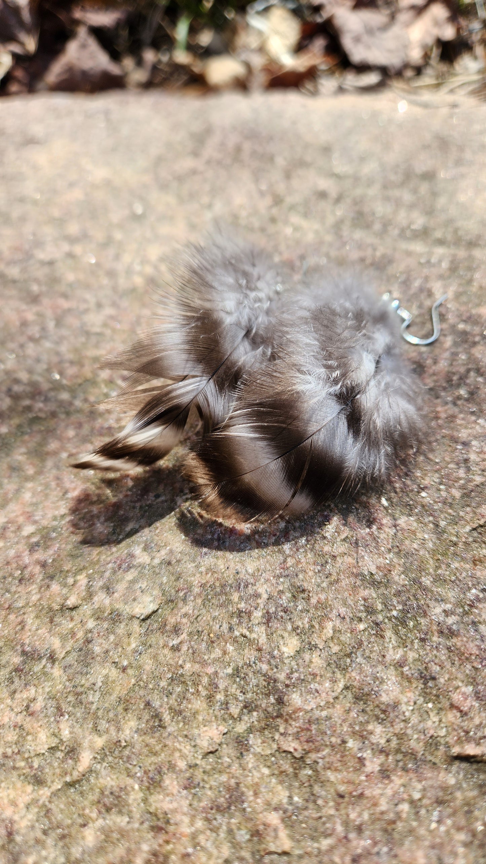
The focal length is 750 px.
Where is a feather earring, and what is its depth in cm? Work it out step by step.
Pixel: (268, 384)
Edge pixels: (105, 364), (419, 403)
Span in the image = √((419 - 105)² + (403 - 364)²) = 316 px
Physical span ≈ 5.9 cm
Depth = focal length × physical span / span in the image = 750 × 5.9 / 316 = 14.0 cm
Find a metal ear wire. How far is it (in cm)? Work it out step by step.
Pixel: (409, 319)
Edge pixels: (383, 299), (439, 332)
Span in the image = √((439 - 383)² + (332 - 299)²) = 65 px
Physical span ≈ 1.4 cm
Depth = focal length × physical span / span in the image = 750 × 1.4 / 65 = 16.2 cm
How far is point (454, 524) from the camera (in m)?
0.134
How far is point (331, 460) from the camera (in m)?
0.135
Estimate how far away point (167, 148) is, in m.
0.202
